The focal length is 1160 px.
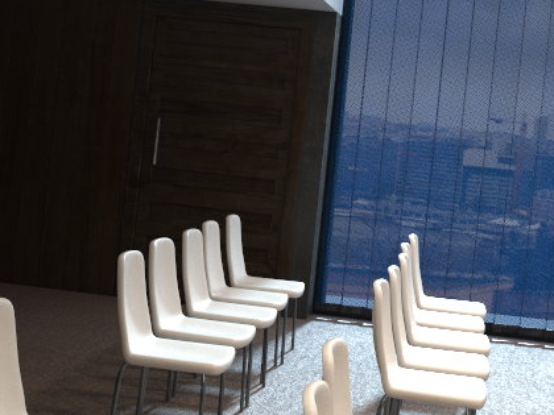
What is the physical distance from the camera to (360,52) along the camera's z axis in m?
9.31

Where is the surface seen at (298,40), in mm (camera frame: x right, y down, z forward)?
(174, -1341, 9167)

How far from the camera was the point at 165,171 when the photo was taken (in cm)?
944

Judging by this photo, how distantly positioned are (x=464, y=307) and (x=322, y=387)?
4617 millimetres

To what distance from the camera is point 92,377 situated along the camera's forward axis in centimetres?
678

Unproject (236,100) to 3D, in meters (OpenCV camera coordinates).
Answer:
(-0.32, -0.86, 9.28)

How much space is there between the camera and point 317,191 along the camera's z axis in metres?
9.21

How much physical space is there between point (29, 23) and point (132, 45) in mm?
888

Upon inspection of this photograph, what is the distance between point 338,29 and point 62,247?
2.86 m

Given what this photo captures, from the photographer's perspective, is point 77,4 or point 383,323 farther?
point 77,4

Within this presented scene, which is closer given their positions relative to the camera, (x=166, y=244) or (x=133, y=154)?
(x=166, y=244)

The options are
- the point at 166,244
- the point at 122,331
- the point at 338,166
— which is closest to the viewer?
the point at 122,331

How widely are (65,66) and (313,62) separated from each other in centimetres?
204

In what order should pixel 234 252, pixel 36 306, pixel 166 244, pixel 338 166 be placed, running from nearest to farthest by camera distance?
pixel 166 244
pixel 234 252
pixel 36 306
pixel 338 166

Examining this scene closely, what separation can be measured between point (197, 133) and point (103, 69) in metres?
0.93

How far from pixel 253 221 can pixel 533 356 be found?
2422 millimetres

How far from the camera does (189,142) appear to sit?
940cm

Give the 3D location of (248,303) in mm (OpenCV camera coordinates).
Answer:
(-167, 571, 7034)

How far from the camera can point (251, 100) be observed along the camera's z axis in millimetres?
9263

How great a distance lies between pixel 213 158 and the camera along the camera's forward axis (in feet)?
30.7

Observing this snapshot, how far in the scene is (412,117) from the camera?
9244mm

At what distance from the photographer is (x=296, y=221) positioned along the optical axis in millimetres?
9256

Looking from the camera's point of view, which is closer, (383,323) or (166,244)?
(383,323)
